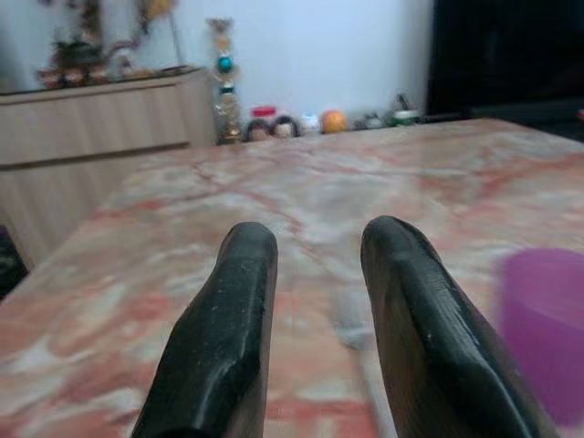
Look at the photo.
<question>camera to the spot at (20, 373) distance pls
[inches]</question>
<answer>It's about 11.4 in away.</answer>
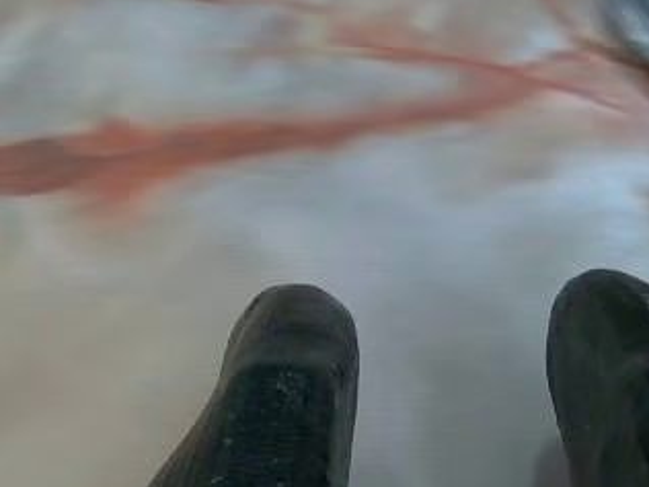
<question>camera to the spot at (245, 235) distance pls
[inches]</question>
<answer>It's about 6.5 in away.</answer>
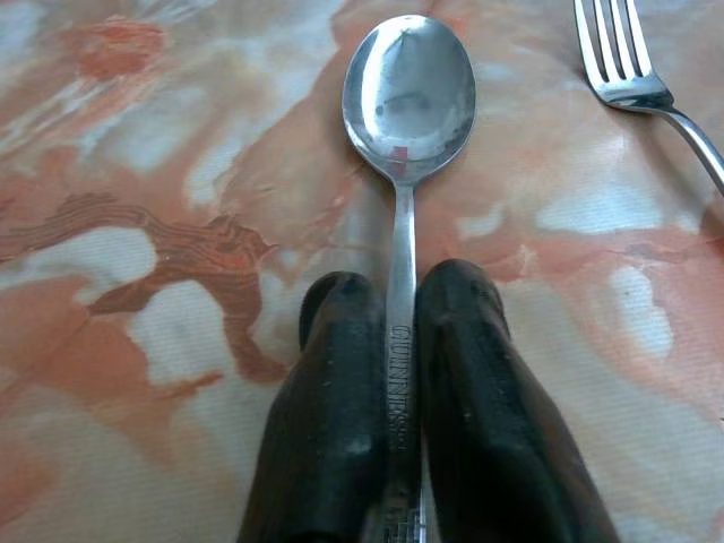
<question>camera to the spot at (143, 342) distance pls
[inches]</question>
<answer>It's about 4.4 in away.</answer>
